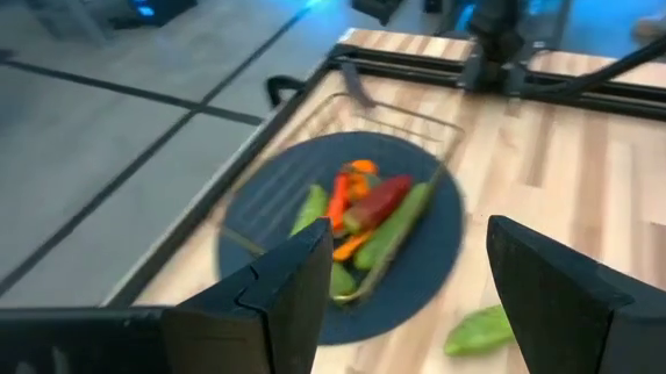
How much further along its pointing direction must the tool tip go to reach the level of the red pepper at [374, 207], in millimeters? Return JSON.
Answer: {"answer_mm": 383}
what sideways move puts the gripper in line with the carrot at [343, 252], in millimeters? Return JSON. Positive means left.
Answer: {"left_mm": 54}
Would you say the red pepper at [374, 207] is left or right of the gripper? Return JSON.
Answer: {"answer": "left"}
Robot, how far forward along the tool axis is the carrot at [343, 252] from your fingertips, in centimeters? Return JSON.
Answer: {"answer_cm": 35}
